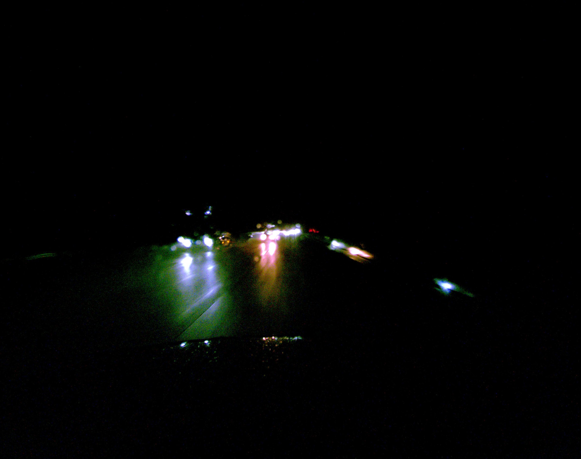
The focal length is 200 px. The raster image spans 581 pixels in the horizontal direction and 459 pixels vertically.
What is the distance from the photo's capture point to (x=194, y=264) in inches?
427

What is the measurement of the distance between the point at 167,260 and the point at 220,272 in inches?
254

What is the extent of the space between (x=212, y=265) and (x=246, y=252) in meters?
5.69

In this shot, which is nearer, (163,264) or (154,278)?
(154,278)

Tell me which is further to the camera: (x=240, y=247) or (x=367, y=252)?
(x=240, y=247)

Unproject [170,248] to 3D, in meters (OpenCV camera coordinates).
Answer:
(-12.89, 1.74, 21.74)

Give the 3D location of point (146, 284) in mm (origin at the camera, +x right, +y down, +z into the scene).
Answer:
(-4867, 1764, 6852)

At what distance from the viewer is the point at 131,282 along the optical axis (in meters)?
7.22

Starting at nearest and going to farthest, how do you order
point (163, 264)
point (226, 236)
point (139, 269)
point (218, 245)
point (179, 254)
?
point (139, 269) → point (163, 264) → point (179, 254) → point (218, 245) → point (226, 236)

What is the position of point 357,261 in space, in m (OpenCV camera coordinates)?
(3.04, 1.38, 9.45)

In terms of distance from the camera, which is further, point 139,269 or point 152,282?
point 139,269

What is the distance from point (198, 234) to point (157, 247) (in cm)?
927

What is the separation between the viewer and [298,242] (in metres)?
26.3

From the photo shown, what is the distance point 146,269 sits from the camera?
32.3 ft

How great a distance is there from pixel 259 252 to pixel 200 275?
7476 mm

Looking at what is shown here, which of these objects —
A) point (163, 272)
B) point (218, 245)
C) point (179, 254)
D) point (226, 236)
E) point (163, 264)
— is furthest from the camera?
point (226, 236)

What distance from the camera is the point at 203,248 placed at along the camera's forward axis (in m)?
17.2

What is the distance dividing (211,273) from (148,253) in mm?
13555

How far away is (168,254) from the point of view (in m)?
15.9

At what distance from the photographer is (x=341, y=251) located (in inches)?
498

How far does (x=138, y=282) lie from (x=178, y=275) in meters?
1.27

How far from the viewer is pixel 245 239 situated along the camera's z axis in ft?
93.2

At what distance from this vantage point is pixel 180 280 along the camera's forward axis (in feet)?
23.9
